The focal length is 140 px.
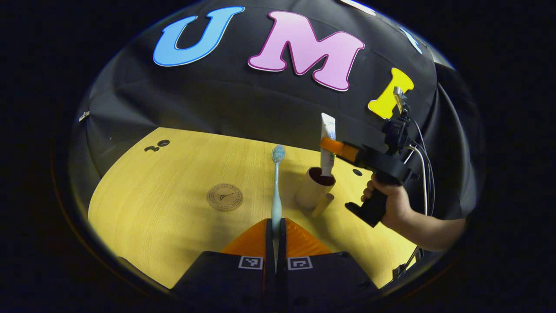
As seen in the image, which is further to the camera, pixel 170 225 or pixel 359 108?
pixel 359 108

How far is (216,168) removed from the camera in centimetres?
38.4

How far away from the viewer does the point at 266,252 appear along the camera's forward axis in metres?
0.077

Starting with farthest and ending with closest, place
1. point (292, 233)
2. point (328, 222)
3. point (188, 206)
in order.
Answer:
point (328, 222) > point (188, 206) > point (292, 233)

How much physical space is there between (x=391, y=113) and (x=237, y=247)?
789 mm

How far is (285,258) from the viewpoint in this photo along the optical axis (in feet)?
0.228

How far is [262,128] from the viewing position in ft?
1.751

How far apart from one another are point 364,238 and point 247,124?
1.855 ft

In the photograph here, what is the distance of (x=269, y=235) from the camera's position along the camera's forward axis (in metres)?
0.103

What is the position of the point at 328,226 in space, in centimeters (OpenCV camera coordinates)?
(12.2, 18.3, 28.2)

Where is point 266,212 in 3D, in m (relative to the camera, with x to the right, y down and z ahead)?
(-0.026, 0.139, 0.298)

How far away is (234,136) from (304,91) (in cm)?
34.6

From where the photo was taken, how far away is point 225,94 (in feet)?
1.323

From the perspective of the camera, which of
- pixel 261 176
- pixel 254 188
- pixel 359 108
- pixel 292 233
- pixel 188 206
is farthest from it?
pixel 359 108

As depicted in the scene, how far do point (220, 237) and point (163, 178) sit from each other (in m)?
0.239

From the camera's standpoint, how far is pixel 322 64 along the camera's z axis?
0.350m

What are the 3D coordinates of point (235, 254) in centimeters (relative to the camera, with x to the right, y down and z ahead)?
(-2.6, 6.8, 6.5)

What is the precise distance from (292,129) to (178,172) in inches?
17.63

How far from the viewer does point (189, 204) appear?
0.834ft

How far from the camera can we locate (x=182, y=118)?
0.447 m

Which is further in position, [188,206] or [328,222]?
[328,222]

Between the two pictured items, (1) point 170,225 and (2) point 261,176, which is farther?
(2) point 261,176

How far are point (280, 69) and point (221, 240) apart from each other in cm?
53.5
